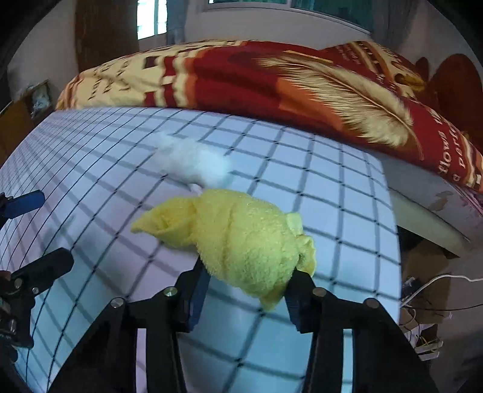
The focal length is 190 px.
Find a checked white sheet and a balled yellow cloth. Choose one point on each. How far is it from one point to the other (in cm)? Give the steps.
Checked white sheet: pixel (317, 193), depth ≈ 17.8 cm
Balled yellow cloth: pixel (238, 239), depth ≈ 8.7 cm
Difference in the image plane ≈ 8.3 cm
Depth difference = 17.8 - 8.7 = 9.1 cm
Straight-line distance = √(difference in the image plane² + depth difference²) = √(8.3² + 9.1²) = 12.3 cm
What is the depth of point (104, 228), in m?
0.141
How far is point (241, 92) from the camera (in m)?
0.267
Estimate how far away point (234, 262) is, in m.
0.086
